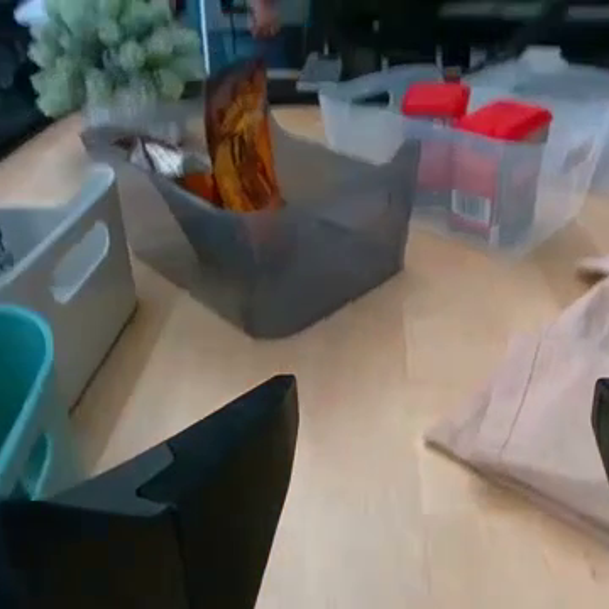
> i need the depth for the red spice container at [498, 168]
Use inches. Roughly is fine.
14 in
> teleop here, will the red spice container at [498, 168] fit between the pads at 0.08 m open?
Yes
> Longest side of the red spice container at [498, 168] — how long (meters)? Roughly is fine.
0.10 m
